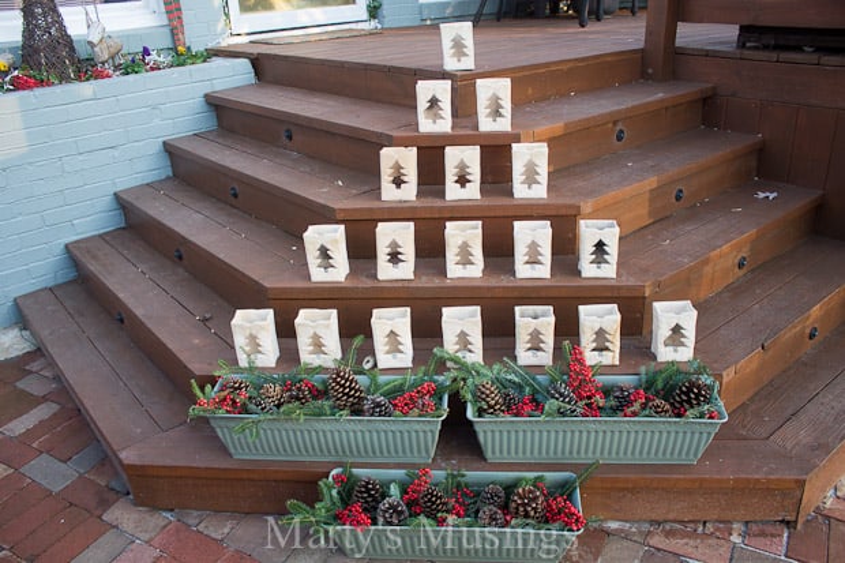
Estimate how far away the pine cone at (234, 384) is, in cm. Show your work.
Edges: (219, 381), (249, 383)
Actual size ≈ 8.9 cm
Size in the image = sqrt((249 - 219)^2 + (383 - 381)^2) = 30 px
Focal length ≈ 700 px
Depth = focal length * actual size / size in the image = 700 * 8.9 / 30 = 207.7 cm
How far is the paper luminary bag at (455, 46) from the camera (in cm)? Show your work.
Edges: (457, 22), (457, 71)
Actual size ≈ 19.5 cm
Size in the image = 71 - 22 = 49 px
Depth = focal length * actual size / size in the image = 700 * 19.5 / 49 = 278.6 cm
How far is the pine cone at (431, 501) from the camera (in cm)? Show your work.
Edges: (433, 485), (433, 518)
Actual size ≈ 8.7 cm
Size in the image = 518 - 485 = 33 px
Depth = focal length * actual size / size in the image = 700 * 8.7 / 33 = 184.5 cm
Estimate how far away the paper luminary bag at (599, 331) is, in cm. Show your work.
Edges: (600, 304), (600, 366)
Actual size ≈ 18.6 cm
Size in the image = 366 - 304 = 62 px
Depth = focal length * actual size / size in the image = 700 * 18.6 / 62 = 210.0 cm
